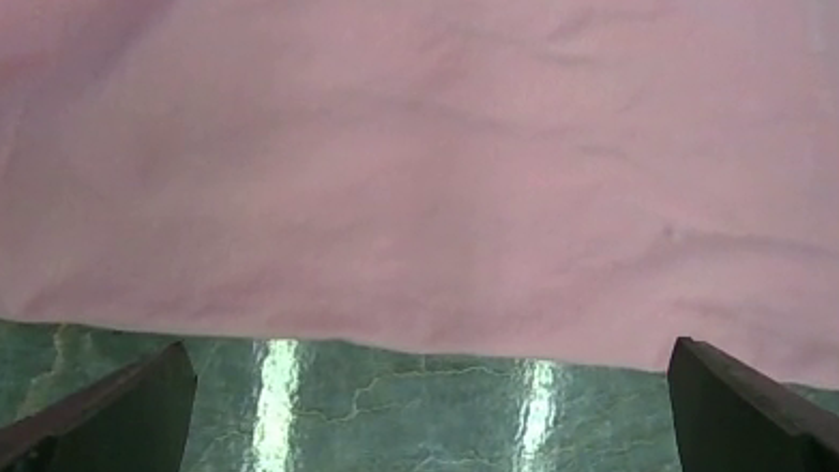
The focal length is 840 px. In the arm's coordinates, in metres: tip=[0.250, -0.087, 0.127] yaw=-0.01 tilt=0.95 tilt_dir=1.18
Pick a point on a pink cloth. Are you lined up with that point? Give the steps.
Pink cloth: pixel (561, 50)
Spot straight below the gripper: (251, 314)
Gap right in the picture ≈ 0.109 m
Gap up in the picture ≈ 0.089 m
Picture right, in the arm's axes = (cos(yaw), sin(yaw)) = (cos(-0.01), sin(-0.01)) = (1.000, -0.010)
Picture up, in the arm's axes = (-sin(yaw), cos(yaw)) = (0.010, 1.000)
Move = gap right · picture right + gap up · picture up = 0.109 · (1.000, -0.010) + 0.089 · (0.010, 1.000) = (0.110, 0.088) m
New position = tip + move = (0.250, -0.087) + (0.110, 0.088) = (0.360, 0.001) m
Length of the move = √(0.110² + 0.088²) = 0.141 m
Lined up (within 0.02 m)? 0.141 ≥ 0.02, so no
